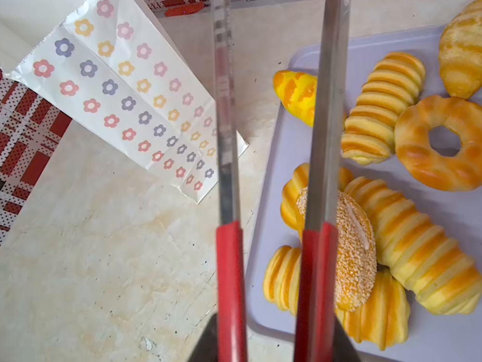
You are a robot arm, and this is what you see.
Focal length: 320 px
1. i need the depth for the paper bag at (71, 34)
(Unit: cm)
26.9 cm.
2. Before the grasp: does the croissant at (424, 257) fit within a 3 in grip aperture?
Yes
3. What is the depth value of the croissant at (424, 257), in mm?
Depth: 279 mm.
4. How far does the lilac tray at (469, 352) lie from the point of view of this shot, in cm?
Depth: 27.9 cm.
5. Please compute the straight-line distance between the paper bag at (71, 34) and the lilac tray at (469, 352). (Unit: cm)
Best guess: 42.1 cm.
